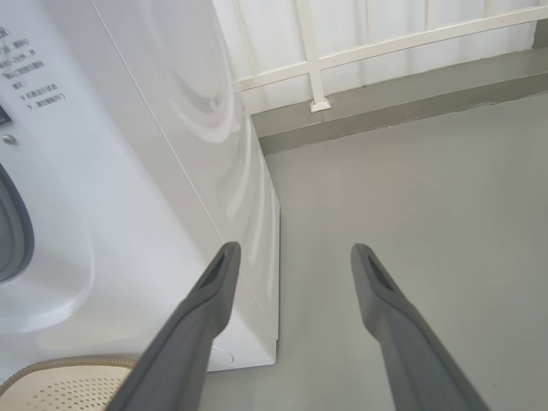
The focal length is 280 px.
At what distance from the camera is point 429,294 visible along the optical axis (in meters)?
0.455

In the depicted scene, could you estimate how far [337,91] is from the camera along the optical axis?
1.037 metres

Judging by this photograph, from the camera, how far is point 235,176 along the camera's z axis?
0.422 m

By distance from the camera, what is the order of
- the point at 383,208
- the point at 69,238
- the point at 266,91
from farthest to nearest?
the point at 266,91 → the point at 383,208 → the point at 69,238

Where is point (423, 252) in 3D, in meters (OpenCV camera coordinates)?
(0.287, 0.089, 0.521)

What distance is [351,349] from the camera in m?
0.428

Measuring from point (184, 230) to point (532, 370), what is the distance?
463mm

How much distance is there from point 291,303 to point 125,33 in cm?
46.4

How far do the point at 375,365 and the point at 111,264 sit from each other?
0.375m

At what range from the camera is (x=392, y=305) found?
2.93 inches

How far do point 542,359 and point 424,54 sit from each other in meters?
0.979

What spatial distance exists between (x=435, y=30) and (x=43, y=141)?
1021 mm

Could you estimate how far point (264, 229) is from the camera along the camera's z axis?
530mm

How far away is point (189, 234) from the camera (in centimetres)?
25.9

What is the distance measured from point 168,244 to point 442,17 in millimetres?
1042

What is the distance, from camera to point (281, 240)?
0.659 m

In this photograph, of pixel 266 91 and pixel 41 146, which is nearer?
pixel 41 146

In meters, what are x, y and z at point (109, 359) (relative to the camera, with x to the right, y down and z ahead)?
(-0.221, 0.207, 0.380)

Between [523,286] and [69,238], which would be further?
[523,286]

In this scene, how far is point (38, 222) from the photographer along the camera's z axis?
27.2 centimetres

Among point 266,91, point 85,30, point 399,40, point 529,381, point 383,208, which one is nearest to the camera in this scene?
point 85,30

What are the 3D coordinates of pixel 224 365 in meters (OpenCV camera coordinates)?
(-0.072, 0.230, 0.406)

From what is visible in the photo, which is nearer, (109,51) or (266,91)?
(109,51)
